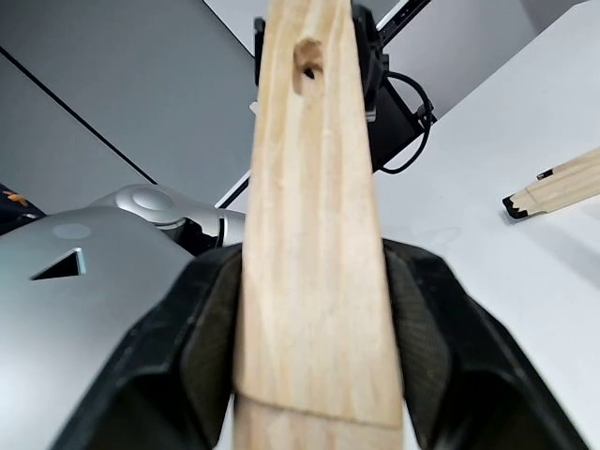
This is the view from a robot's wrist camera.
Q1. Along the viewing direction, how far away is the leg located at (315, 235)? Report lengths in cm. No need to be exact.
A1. 8 cm

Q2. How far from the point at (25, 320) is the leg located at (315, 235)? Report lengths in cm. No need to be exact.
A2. 14 cm

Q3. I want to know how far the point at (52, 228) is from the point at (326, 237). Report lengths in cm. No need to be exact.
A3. 18 cm

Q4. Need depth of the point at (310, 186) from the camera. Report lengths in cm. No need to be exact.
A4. 9 cm

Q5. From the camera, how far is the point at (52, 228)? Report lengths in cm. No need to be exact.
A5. 17 cm

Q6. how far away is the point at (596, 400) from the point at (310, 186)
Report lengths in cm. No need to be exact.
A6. 23 cm

